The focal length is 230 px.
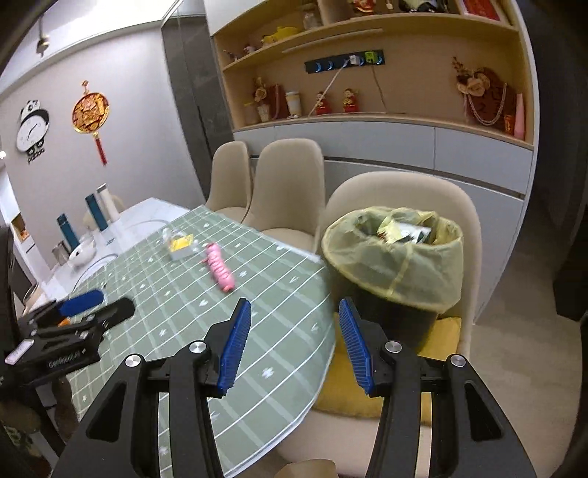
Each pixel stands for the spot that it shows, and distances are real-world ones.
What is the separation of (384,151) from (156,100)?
2.032 m

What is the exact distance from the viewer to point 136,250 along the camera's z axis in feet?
2.034

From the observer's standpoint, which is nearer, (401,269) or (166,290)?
(401,269)

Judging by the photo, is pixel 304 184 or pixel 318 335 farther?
pixel 304 184

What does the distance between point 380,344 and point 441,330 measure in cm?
48.9

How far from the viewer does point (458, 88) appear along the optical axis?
2.027ft

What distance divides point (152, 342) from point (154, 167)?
1.999 m

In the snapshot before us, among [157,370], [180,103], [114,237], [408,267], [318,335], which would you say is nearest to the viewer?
[157,370]

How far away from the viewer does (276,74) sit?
3.955ft

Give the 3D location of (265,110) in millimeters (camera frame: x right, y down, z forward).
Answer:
(-190, -896, 1284)

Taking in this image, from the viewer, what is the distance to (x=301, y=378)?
0.260 metres

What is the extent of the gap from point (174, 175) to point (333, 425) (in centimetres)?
227.7

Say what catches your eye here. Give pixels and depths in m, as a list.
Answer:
- yellow cushion (347,387): 0.422 m
- yellow bag (394,264): 0.288 m
- pink caterpillar toy (219,267): 0.434 m

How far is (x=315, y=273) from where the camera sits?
406 millimetres

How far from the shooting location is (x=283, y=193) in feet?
3.524

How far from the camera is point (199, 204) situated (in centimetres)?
222.9

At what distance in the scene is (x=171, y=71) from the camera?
4.552 feet

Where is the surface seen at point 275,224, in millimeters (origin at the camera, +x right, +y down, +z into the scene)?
(-101, -123, 1217)
